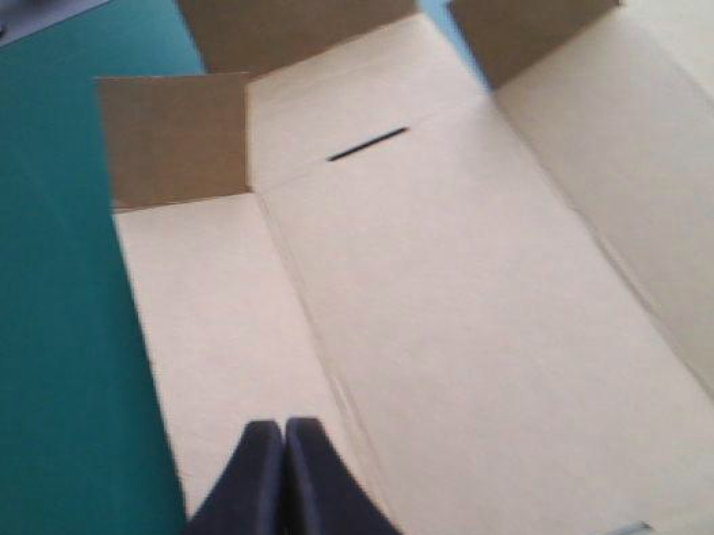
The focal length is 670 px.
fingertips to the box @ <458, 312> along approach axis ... 26.1 centimetres
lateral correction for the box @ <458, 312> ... right
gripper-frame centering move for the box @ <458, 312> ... right: 10.7 centimetres; down: 7.8 centimetres
